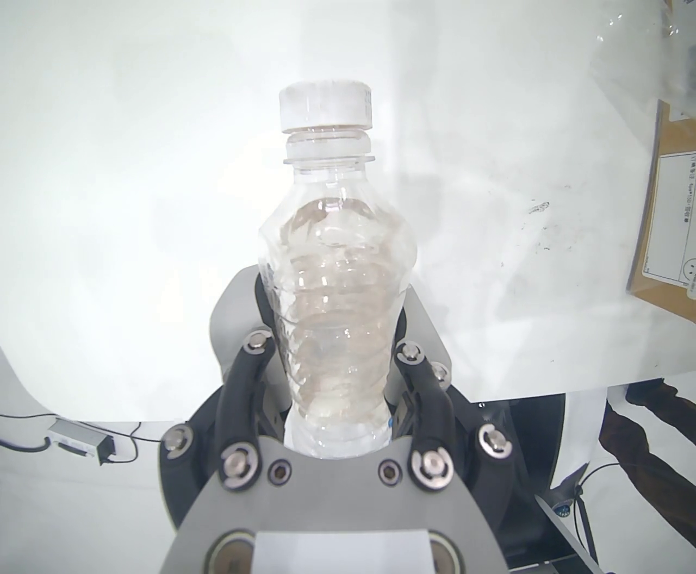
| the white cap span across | 0.014 m |
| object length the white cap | 0.032 m |
